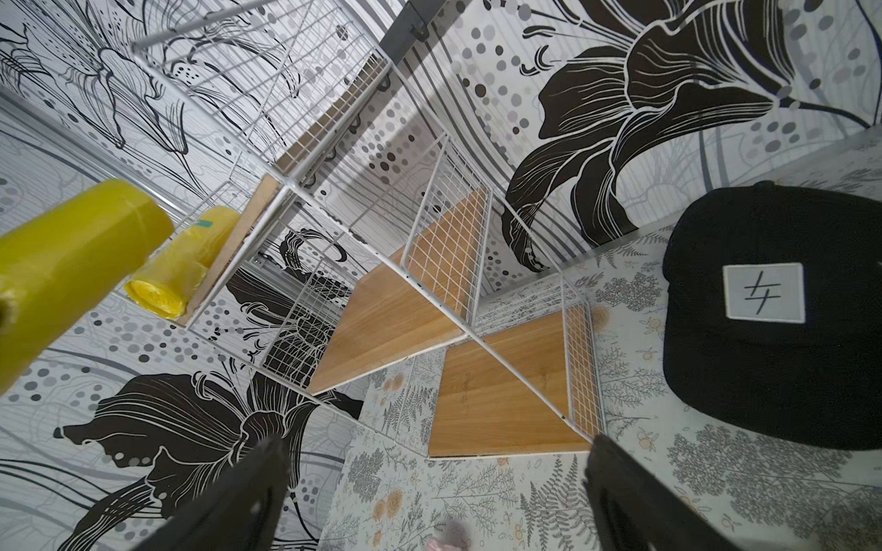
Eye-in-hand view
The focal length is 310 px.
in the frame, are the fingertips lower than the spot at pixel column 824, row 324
yes
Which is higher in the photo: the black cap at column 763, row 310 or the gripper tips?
the black cap at column 763, row 310
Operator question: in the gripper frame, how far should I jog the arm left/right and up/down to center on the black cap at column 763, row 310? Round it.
right: 0.29 meters, down: 0.06 meters
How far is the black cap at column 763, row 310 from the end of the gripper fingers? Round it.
roughly 0.34 meters
